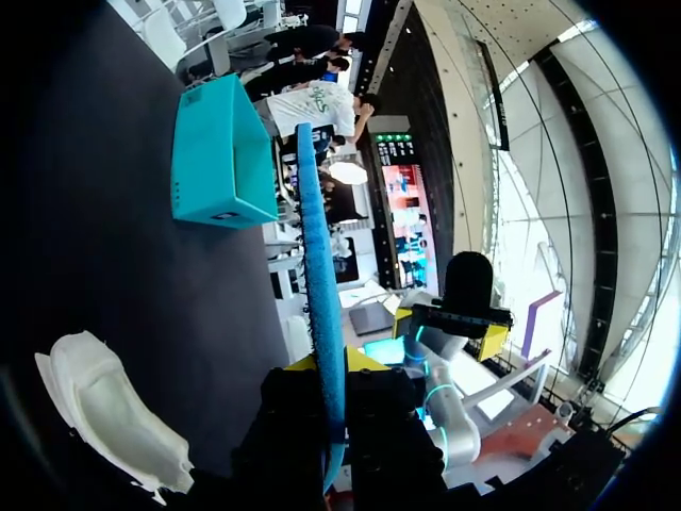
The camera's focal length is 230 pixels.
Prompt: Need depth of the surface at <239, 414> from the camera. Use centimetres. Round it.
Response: The depth is 41 centimetres.

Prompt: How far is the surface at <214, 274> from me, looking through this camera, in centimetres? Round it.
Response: Its depth is about 48 centimetres.

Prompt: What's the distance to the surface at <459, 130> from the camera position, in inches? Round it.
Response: Looks like 174 inches.

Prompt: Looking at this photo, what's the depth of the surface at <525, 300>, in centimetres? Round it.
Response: Its depth is about 364 centimetres.

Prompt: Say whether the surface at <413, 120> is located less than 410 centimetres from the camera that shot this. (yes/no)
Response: no

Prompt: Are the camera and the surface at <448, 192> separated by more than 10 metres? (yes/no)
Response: no

